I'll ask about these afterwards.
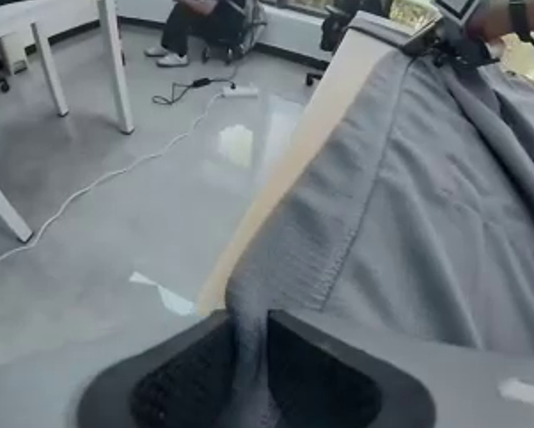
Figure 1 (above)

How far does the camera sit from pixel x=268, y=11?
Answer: About 1.92 m.
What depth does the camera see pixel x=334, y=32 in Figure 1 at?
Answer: 1.43 m, roughly.
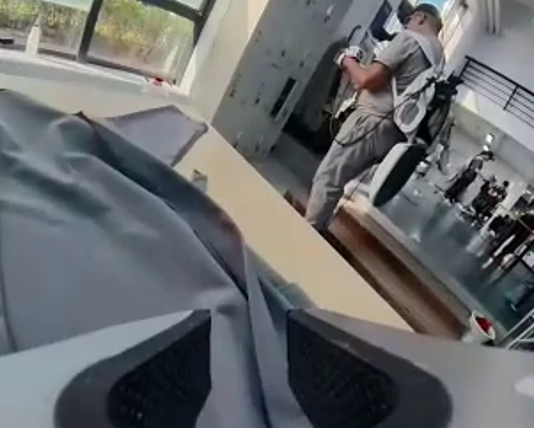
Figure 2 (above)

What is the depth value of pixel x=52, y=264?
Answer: 0.20 m, roughly.
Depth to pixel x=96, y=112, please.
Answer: That's 0.45 m.
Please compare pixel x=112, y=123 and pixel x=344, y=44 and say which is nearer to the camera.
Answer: I'd say pixel x=112, y=123.
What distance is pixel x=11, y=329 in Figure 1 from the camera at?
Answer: 0.64 m or so.
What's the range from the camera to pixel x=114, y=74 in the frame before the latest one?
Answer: Its depth is about 0.99 m.
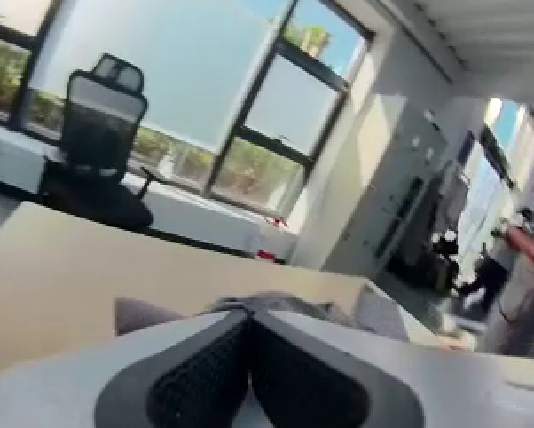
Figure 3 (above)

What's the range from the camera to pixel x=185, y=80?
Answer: 1.88 m, roughly.
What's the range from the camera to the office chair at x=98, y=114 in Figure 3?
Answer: Its depth is about 1.24 m.
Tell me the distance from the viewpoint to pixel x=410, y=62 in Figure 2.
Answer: About 1.21 m.
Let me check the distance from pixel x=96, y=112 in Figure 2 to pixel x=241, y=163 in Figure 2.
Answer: roughly 0.33 m
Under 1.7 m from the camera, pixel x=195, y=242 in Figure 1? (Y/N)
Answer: Y
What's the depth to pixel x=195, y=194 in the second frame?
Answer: Roughly 0.33 m from the viewpoint.
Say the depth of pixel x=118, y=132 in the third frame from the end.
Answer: Roughly 1.26 m from the viewpoint.
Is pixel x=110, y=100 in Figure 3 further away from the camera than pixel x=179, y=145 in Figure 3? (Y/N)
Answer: N
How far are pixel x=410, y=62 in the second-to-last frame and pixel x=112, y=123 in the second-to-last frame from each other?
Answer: 1.45 m
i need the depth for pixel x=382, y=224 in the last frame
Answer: Estimated at 2.31 m.
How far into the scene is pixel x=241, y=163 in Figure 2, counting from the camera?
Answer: Around 0.60 m.
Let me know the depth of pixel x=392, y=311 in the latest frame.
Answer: It's roughly 0.73 m from the lens.
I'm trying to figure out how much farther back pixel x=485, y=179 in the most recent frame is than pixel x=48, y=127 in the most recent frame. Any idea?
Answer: I'd say 2.81 m.
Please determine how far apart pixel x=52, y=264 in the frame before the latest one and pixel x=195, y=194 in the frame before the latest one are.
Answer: I get 0.18 m.
